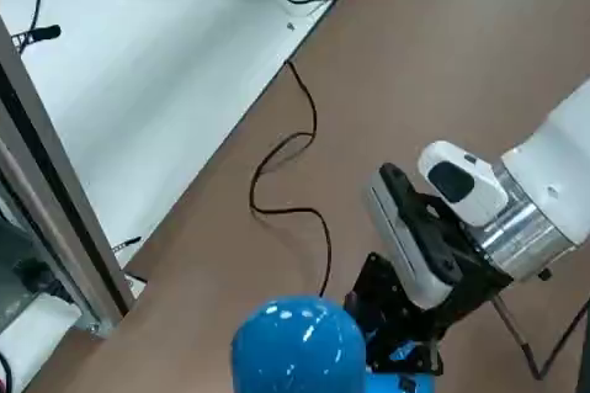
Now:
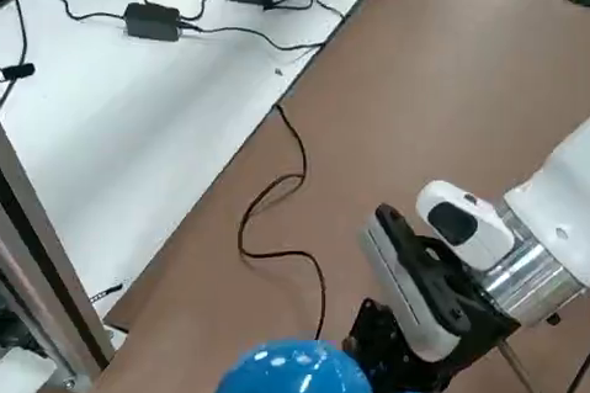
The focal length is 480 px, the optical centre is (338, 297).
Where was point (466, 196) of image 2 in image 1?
[465, 156]
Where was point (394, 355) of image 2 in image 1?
[394, 307]
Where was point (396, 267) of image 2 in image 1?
[396, 223]
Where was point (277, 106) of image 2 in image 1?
[289, 62]
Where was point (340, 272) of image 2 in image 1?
[347, 229]
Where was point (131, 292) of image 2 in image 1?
[148, 244]
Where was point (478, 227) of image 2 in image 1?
[475, 186]
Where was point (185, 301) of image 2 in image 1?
[199, 253]
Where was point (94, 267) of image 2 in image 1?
[115, 219]
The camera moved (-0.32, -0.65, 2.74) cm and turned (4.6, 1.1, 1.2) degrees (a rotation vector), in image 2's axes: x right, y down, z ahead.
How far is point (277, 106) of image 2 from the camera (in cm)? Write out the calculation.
In image 1: (289, 62)
Lens distortion: small
Without the rotation = (289, 62) rotated by (-4.6, -1.1, -1.2) degrees = (277, 109)
Disparity in y = 109 − 106 = 3 px, too small to triangulate
Depth by eye ≈ 75.4 cm
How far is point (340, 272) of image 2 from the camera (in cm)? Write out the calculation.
In image 1: (347, 229)
Lens distortion: small
Without the rotation = (347, 229) rotated by (-4.6, -1.1, -1.2) degrees = (337, 268)
Disparity in y = 268 − 272 = -4 px, too small to triangulate
Depth by eye ≈ 58.1 cm
